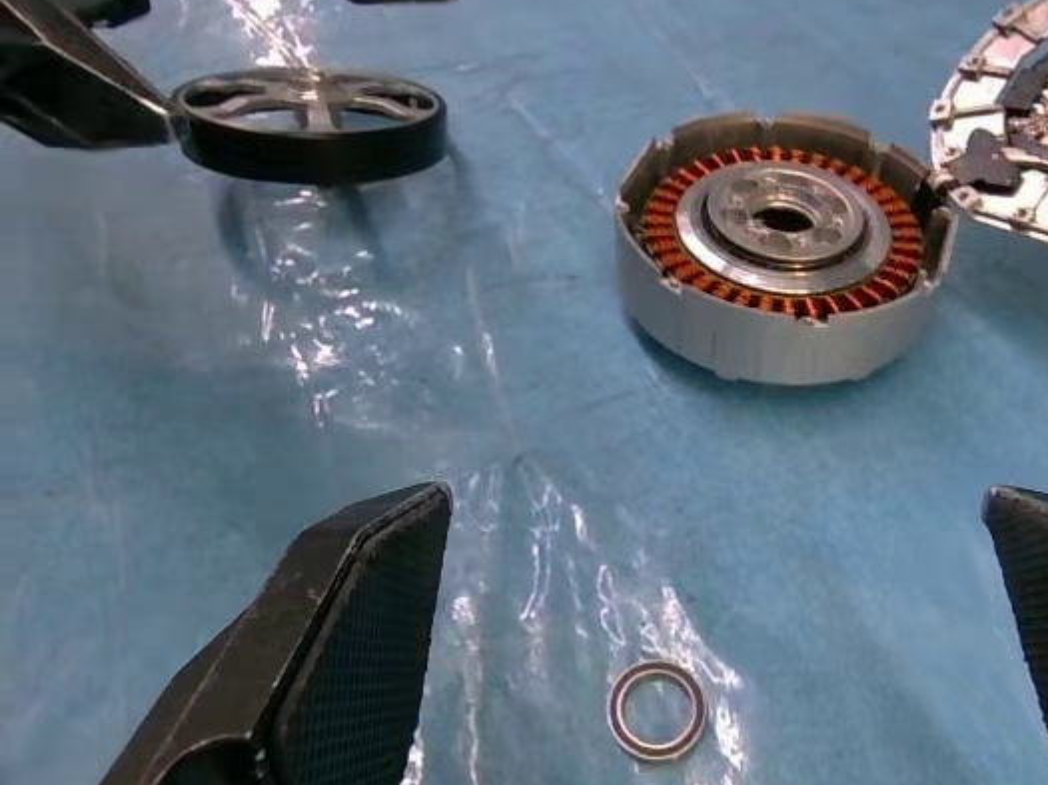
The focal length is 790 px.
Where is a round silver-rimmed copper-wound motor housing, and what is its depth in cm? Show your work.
Location: (783, 244)
Edge pixels: (618, 244), (949, 254)
Apparent size = sqrt((949 - 618)^2 + (254 - 244)^2) = 331 px
Physical size: about 8.6 cm
Depth = focal length * physical size / apparent size = 790 * 8.6 / 331 = 20.5 cm
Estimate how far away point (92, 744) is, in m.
0.156
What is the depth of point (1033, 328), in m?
0.231
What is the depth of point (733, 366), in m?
0.201
